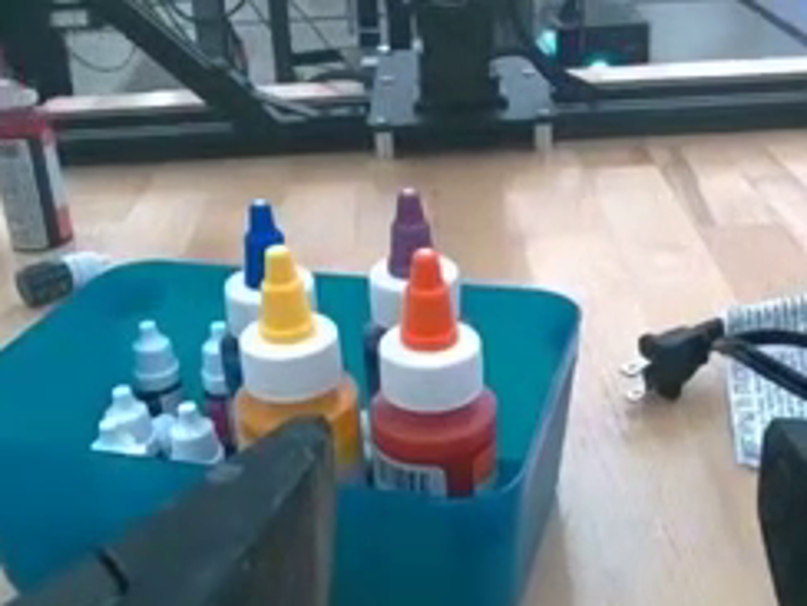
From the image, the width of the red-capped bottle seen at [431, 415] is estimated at 0.025 meters.
